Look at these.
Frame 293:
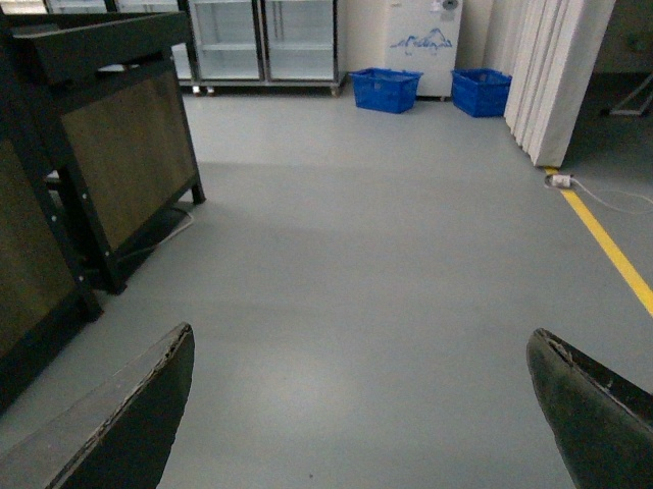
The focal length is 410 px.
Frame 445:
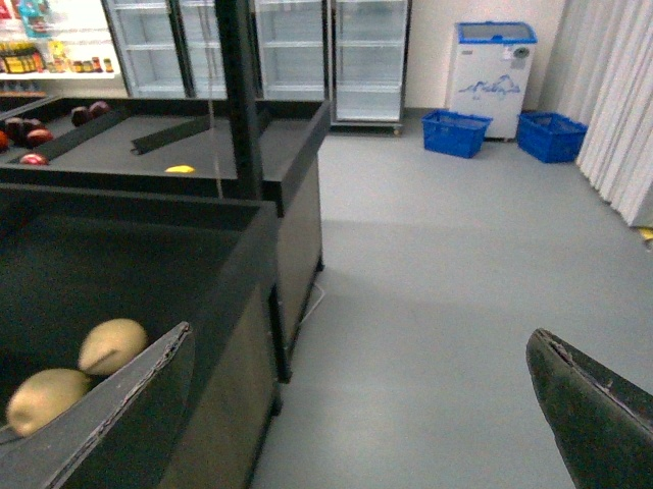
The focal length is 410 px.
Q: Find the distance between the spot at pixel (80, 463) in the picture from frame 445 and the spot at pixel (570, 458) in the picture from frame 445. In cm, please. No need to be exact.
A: Approximately 9 cm.
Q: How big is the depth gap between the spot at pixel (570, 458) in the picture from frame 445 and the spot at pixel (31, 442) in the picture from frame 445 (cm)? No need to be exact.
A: Approximately 2 cm.
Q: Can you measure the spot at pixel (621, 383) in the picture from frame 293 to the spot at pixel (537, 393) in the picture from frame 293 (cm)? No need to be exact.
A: Approximately 2 cm.
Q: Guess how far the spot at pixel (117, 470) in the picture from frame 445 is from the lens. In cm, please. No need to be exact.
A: Approximately 7 cm.
